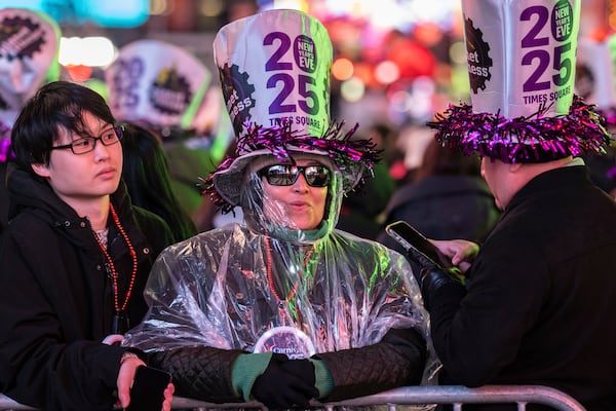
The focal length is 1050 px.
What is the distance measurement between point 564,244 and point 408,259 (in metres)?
0.99

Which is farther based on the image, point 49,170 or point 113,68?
point 113,68

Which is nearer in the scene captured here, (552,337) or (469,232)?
(552,337)

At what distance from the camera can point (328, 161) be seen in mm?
3805

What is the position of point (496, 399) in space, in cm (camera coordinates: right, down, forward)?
(61, 63, 342)

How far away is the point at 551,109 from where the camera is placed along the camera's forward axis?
3555mm

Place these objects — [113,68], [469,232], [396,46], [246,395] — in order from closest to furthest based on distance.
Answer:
[246,395] < [469,232] < [113,68] < [396,46]

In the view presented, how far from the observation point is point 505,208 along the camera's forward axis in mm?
3619

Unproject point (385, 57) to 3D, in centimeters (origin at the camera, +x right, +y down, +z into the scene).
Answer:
(232, -445, 3150)

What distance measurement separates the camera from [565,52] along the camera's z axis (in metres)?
3.59

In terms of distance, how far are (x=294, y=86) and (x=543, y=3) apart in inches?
36.6

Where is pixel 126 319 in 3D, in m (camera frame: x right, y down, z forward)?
(-0.66, 0.41, 3.84)

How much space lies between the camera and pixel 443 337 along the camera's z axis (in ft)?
11.2

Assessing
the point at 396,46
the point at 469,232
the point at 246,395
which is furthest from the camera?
the point at 396,46

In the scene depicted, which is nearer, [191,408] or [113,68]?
[191,408]

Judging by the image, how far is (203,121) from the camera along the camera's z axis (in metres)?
10.7

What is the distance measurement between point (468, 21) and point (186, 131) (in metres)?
5.01

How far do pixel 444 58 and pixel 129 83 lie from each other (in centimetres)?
3691

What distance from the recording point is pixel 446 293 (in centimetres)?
357

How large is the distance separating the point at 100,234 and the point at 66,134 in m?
0.39

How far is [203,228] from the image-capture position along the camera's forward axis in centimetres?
615

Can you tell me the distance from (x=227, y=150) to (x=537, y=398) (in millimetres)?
2532

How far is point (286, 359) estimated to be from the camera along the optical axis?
3418 mm
